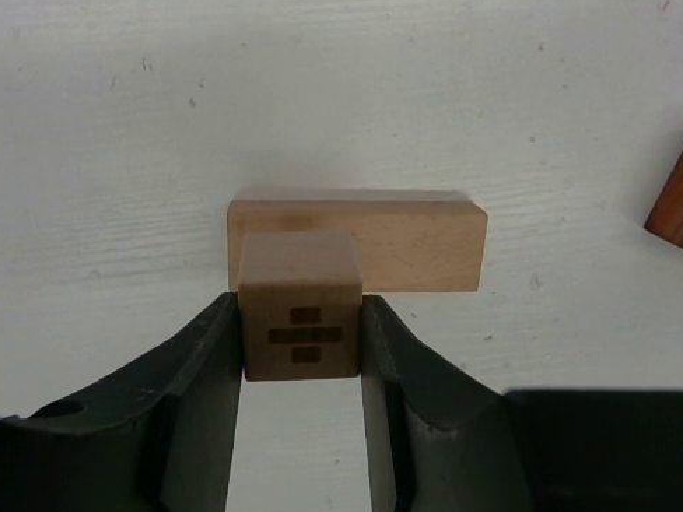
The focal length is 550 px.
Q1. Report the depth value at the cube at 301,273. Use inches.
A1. Looks like 5.2 inches.

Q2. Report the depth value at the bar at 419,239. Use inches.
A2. Looks like 7.5 inches.

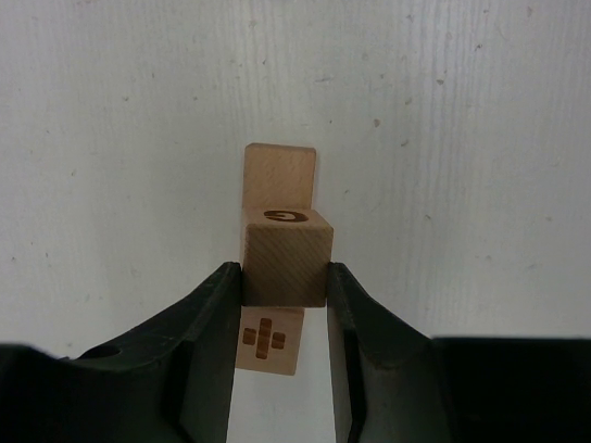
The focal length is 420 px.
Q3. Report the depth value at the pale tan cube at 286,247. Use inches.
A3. Looks like 5.5 inches.

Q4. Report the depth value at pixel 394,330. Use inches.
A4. Looks like 3.3 inches.

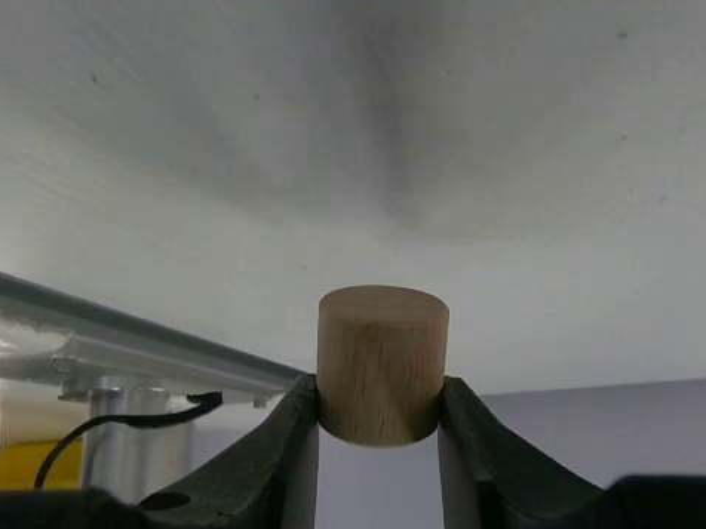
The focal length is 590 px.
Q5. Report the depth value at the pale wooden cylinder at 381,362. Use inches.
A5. Looks like 4.9 inches.

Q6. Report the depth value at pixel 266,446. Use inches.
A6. Looks like 3.7 inches.

